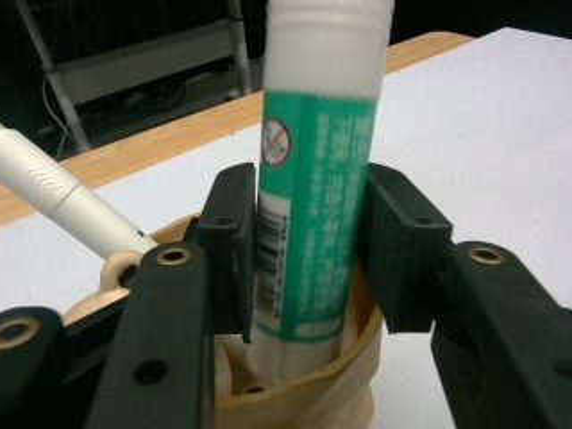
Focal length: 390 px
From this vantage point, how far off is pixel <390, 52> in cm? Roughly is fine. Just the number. 50
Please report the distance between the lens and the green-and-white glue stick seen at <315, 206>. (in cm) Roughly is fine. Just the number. 8
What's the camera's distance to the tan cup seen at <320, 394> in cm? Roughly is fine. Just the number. 8
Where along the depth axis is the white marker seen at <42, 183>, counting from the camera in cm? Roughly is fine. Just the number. 9
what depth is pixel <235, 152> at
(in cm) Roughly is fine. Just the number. 30
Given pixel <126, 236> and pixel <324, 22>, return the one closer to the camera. pixel <324, 22>
